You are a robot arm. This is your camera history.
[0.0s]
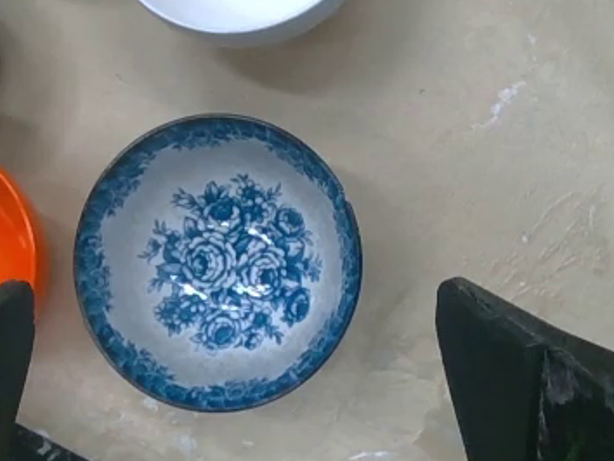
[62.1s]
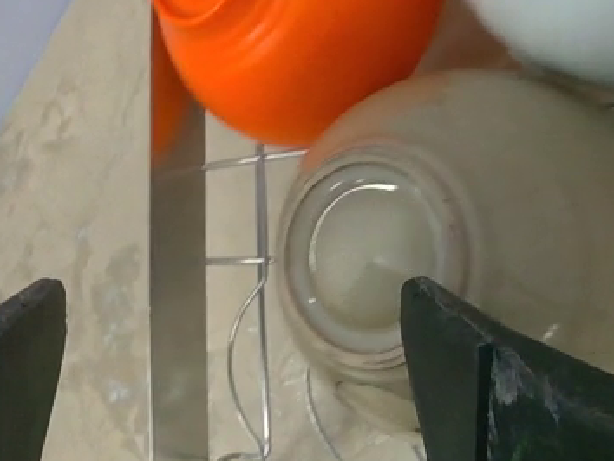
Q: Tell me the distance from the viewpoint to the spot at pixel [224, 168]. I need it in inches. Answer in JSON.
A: {"result_in": 13.6}
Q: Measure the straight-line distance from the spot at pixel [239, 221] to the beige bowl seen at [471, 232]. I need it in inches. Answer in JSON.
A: {"result_in": 7.9}
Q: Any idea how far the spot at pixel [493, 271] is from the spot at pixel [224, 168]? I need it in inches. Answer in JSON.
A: {"result_in": 8.5}
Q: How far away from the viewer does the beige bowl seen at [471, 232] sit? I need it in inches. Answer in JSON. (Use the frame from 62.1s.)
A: {"result_in": 5.9}
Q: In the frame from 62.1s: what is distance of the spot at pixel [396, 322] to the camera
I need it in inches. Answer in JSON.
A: {"result_in": 6.3}
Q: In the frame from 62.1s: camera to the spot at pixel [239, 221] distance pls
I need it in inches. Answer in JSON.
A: {"result_in": 13.4}
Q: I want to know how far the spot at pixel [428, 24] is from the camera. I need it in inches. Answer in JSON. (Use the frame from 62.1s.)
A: {"result_in": 8.6}
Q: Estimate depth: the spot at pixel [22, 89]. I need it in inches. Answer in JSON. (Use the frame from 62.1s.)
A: {"result_in": 19.1}
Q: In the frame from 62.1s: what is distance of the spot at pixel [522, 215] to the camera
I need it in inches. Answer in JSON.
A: {"result_in": 6.0}
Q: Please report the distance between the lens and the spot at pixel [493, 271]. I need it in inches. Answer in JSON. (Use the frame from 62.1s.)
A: {"result_in": 5.9}
